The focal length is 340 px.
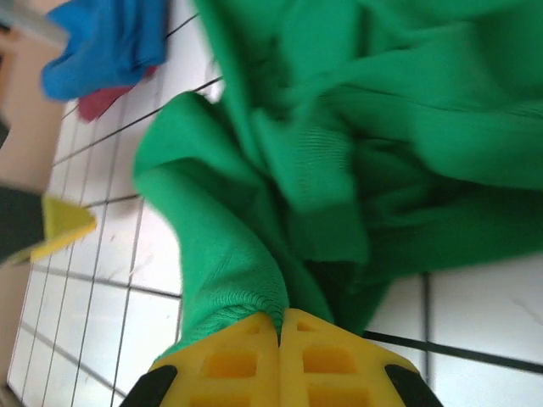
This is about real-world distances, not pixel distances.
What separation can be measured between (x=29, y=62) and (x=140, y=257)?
2.029ft

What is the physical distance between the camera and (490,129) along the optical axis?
12.1 cm

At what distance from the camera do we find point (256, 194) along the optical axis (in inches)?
6.85

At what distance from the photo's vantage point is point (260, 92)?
0.220m

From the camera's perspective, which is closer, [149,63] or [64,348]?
[149,63]

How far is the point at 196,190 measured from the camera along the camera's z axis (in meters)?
0.161

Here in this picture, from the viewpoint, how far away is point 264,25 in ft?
0.769

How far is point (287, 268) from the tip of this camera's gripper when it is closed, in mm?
41

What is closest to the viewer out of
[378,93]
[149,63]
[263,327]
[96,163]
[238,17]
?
[263,327]

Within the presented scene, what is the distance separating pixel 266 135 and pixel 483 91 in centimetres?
9.5

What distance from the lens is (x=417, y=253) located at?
0.154m

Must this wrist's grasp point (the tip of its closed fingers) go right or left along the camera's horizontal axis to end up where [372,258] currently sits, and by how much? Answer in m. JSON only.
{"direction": "right", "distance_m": 0.048}

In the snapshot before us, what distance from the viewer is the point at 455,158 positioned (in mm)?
130

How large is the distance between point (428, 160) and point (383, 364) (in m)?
0.103

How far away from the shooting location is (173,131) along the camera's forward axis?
8.71 inches

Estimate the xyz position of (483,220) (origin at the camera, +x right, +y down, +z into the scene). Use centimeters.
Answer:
(8.9, 0.6, 13.9)

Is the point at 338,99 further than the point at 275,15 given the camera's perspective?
No

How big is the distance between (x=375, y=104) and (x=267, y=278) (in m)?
0.105

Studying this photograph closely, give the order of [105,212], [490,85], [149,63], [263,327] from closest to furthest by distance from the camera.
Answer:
[263,327], [490,85], [149,63], [105,212]

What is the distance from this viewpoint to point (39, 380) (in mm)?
481

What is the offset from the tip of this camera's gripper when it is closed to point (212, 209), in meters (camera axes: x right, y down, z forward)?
(-0.027, -0.034, 0.050)

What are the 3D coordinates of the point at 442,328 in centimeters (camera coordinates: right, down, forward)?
(7.6, 5.4, 14.8)

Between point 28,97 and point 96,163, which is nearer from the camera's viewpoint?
point 96,163

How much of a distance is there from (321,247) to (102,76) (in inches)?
14.45

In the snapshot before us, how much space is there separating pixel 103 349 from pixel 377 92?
0.376 metres

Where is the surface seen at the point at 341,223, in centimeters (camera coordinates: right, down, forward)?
(3.1, 0.7, 14.9)

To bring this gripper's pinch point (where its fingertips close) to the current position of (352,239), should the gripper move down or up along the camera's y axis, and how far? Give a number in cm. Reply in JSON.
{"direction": "up", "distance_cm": 2.0}
